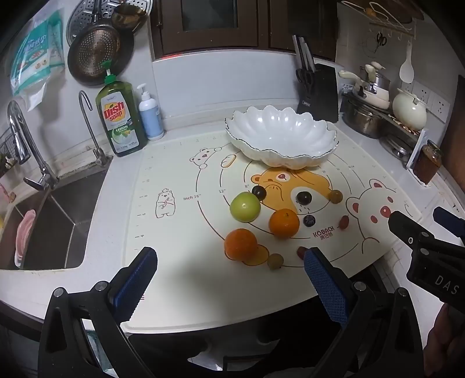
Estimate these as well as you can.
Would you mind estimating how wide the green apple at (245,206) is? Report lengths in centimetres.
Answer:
I'd put it at 4.8 cm.
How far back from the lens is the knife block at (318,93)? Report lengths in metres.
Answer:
The knife block at (318,93) sits about 0.480 m away.
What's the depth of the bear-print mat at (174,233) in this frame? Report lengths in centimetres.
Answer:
About 28.4 cm.
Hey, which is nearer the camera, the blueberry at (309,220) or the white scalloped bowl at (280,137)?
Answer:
The blueberry.
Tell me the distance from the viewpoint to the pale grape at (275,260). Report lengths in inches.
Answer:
The pale grape at (275,260) sits about 9.0 in away.
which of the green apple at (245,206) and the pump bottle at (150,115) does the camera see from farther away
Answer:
The pump bottle is further.
